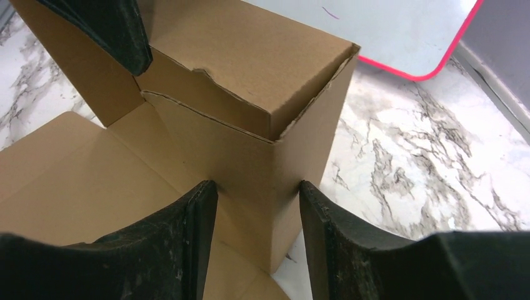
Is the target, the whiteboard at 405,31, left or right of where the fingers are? right
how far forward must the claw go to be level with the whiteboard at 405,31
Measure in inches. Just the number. 9
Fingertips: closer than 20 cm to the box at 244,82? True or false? True.
